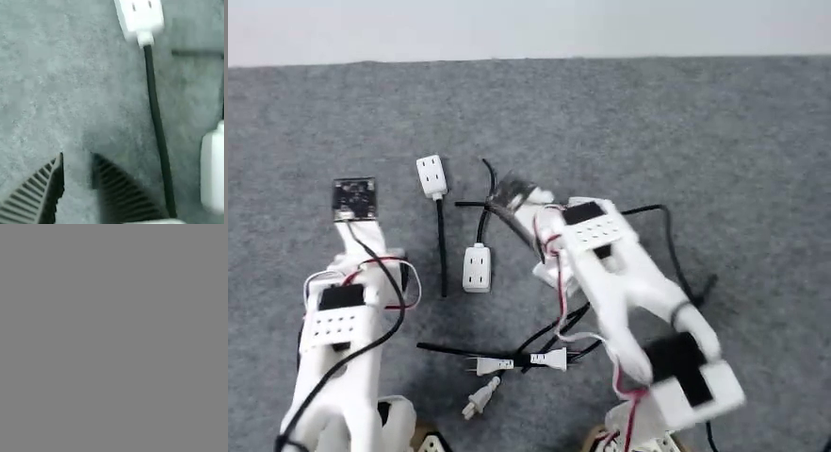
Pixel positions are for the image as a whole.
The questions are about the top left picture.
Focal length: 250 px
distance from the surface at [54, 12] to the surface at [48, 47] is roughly 2.2 cm
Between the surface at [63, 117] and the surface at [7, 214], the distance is 7.4 cm.
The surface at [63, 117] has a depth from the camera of 14.7 cm.
